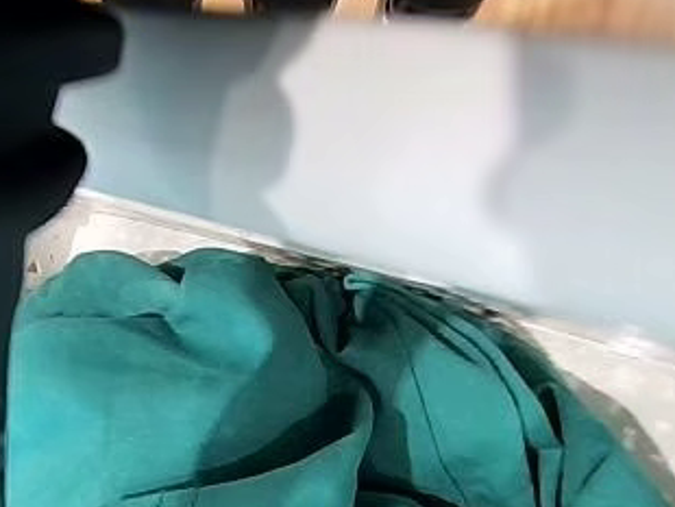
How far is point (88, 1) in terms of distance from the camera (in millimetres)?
66

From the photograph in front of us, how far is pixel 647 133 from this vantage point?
0.070 metres

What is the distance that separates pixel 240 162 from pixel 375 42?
1.9 centimetres

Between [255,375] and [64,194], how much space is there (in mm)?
89

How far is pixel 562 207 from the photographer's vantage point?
0.235 ft

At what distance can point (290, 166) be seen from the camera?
0.082 m

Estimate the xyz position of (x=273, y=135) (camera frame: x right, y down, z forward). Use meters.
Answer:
(-0.008, -0.013, 0.083)

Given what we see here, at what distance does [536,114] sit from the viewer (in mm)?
73

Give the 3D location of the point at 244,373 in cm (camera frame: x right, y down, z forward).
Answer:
(-2.0, 2.6, 14.7)

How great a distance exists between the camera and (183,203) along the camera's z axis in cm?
9.4

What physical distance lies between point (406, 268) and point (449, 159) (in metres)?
0.014

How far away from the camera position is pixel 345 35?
3.22 inches

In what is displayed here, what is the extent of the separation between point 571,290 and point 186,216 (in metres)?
0.050

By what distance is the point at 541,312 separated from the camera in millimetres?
80

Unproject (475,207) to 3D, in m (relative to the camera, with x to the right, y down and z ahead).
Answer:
(0.014, -0.004, 0.074)

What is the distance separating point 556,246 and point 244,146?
0.036m

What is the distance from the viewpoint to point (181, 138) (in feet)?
0.287

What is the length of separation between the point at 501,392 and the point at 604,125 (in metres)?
0.112

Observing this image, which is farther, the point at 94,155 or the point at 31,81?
the point at 94,155
